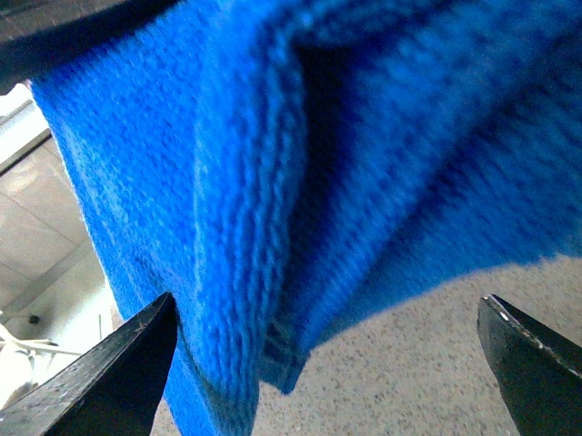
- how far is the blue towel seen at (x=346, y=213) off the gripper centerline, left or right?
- 0.2 centimeters right or so.
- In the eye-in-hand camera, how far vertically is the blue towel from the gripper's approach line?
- Target offset 4.0 centimeters up.
